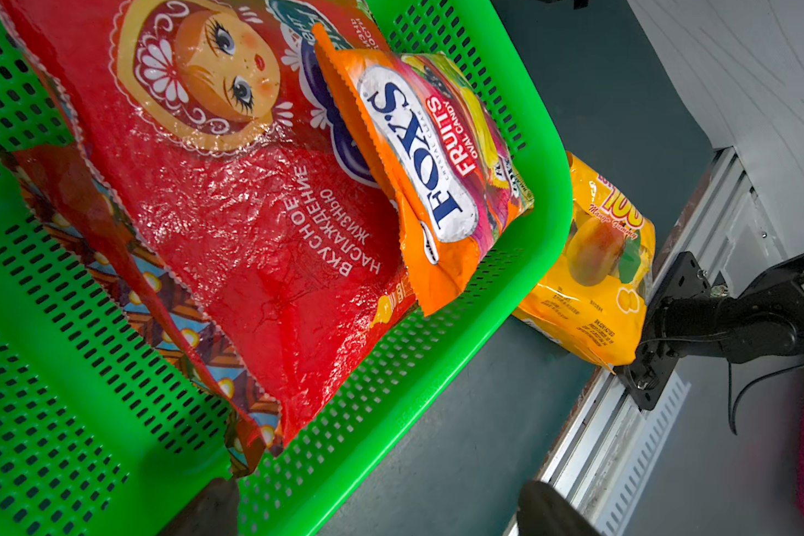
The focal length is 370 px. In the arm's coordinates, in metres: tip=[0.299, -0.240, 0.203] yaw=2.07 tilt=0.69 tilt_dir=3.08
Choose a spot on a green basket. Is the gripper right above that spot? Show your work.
Green basket: at (39, 440)
Where the gripper would land: (307, 428)
Gap right in the picture ≈ -0.119 m
Gap up in the picture ≈ -0.008 m
Picture right, in the arm's axes = (cos(yaw), sin(yaw)) = (cos(2.07), sin(2.07)) = (-0.479, 0.878)
Picture up, in the arm's axes = (-sin(yaw), cos(yaw)) = (-0.878, -0.479)
Move = gap right · picture right + gap up · picture up = -0.119 · (-0.479, 0.878) + (-0.008) · (-0.878, -0.479) = (0.064, -0.101) m
Goal = tip + move = (0.299, -0.240) + (0.064, -0.101) = (0.363, -0.341) m
Distance to move = √(0.064² + (-0.101)²) = 0.120 m
Lined up (within 0.02 m)? 0.120 ≥ 0.02, so no
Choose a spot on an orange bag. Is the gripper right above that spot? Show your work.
Orange bag: at (423, 129)
Where the gripper would land: (307, 428)
Gap right in the picture ≈ 0.058 m
Gap up in the picture ≈ 0.144 m
Picture right, in the arm's axes = (cos(yaw), sin(yaw)) = (cos(2.07), sin(2.07)) = (-0.479, 0.878)
Picture up, in the arm's axes = (-sin(yaw), cos(yaw)) = (-0.878, -0.479)
Move = gap right · picture right + gap up · picture up = 0.058 · (-0.479, 0.878) + 0.144 · (-0.878, -0.479) = (-0.154, -0.018) m
Goal = tip + move = (0.299, -0.240) + (-0.154, -0.018) = (0.145, -0.258) m
Distance to move = √((-0.154)² + (-0.018)²) = 0.155 m
Lined up (within 0.02 m)? 0.155 ≥ 0.02, so no
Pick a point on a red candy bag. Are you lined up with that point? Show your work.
Red candy bag: at (181, 76)
Where the gripper would land: (307, 428)
Gap right in the picture ≈ -0.059 m
Gap up in the picture ≈ 0.145 m
Picture right, in the arm's axes = (cos(yaw), sin(yaw)) = (cos(2.07), sin(2.07)) = (-0.479, 0.878)
Picture up, in the arm's axes = (-sin(yaw), cos(yaw)) = (-0.878, -0.479)
Move = gap right · picture right + gap up · picture up = -0.059 · (-0.479, 0.878) + 0.145 · (-0.878, -0.479) = (-0.099, -0.121) m
Goal = tip + move = (0.299, -0.240) + (-0.099, -0.121) = (0.200, -0.361) m
Distance to move = √((-0.099)² + (-0.121)²) = 0.156 m
Lined up (within 0.02 m)? 0.156 ≥ 0.02, so no
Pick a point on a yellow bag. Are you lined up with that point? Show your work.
Yellow bag: at (584, 305)
Where the gripper would land: (307, 428)
Gap right in the picture ≈ 0.233 m
Gap up in the picture ≈ 0.061 m
Picture right, in the arm's axes = (cos(yaw), sin(yaw)) = (cos(2.07), sin(2.07)) = (-0.479, 0.878)
Picture up, in the arm's axes = (-sin(yaw), cos(yaw)) = (-0.878, -0.479)
Move = gap right · picture right + gap up · picture up = 0.233 · (-0.479, 0.878) + 0.061 · (-0.878, -0.479) = (-0.165, 0.175) m
Goal = tip + move = (0.299, -0.240) + (-0.165, 0.175) = (0.134, -0.065) m
Distance to move = √((-0.165)² + 0.175²) = 0.241 m
Lined up (within 0.02 m)? 0.241 ≥ 0.02, so no
